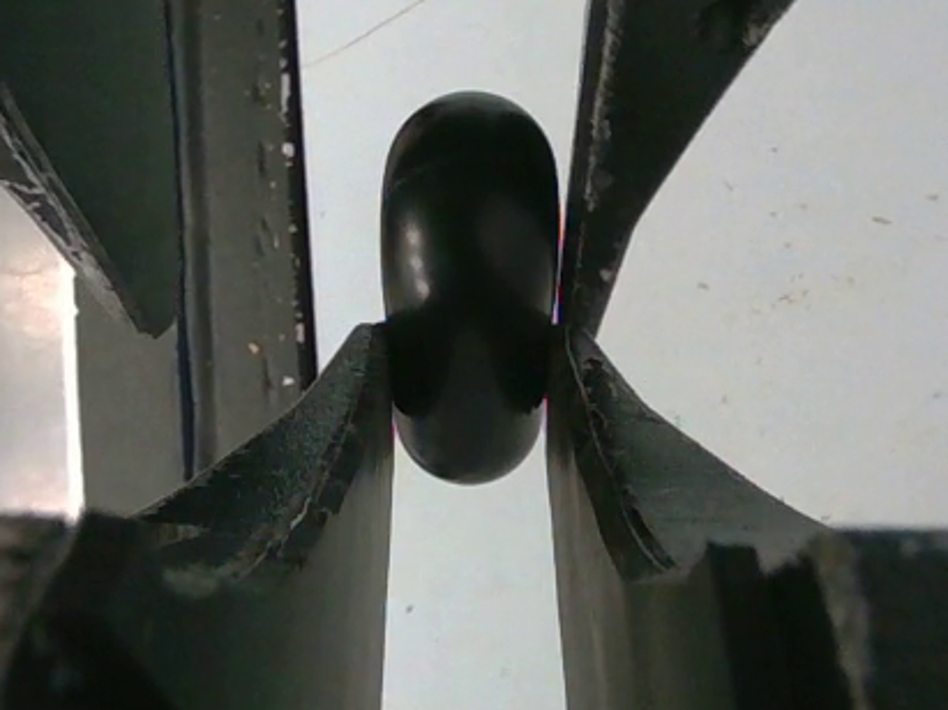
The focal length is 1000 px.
gripper opening for the black charging case: 23mm
max dimension of the black charging case: 59mm
